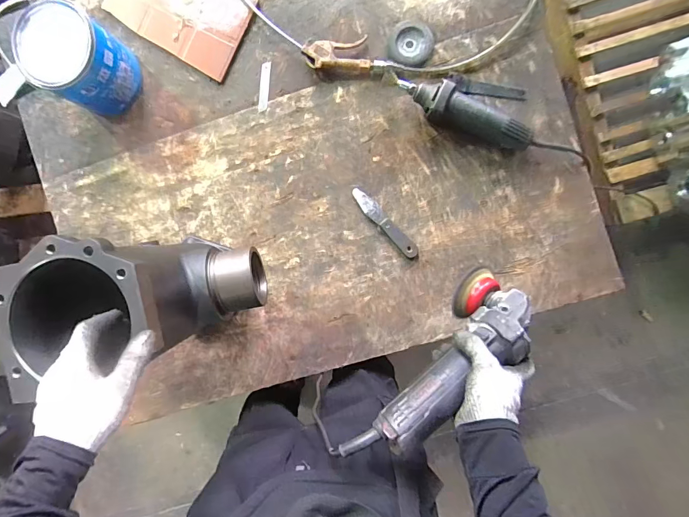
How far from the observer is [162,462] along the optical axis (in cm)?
140.2

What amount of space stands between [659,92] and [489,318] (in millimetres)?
1208

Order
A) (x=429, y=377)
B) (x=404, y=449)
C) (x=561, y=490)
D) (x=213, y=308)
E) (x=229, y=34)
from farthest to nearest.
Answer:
(x=561, y=490) → (x=229, y=34) → (x=213, y=308) → (x=429, y=377) → (x=404, y=449)

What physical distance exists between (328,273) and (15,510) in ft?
2.007

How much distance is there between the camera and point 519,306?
533 millimetres

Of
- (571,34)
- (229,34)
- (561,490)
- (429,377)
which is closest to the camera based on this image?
(429,377)

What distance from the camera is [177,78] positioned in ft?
2.656

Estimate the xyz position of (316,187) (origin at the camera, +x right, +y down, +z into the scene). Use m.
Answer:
(-0.064, -0.151, 0.821)

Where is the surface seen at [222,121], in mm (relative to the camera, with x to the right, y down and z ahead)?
(-264, -293, 814)

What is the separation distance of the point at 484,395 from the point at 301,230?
50.6cm

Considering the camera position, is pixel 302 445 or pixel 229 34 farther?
pixel 229 34

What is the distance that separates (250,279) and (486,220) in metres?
0.524

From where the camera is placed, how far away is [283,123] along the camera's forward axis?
81.4 centimetres

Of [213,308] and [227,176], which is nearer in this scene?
[213,308]

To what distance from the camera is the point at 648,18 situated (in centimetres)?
134.5

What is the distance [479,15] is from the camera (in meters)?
0.829

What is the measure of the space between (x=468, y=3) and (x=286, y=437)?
2.999 feet

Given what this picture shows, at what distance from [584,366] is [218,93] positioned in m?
1.456

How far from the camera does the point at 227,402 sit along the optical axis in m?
1.402

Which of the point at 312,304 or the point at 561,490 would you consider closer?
the point at 312,304

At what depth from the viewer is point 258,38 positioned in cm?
80.8

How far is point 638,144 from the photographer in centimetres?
139.9

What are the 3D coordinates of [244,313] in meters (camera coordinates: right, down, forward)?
(-0.223, 0.121, 0.837)
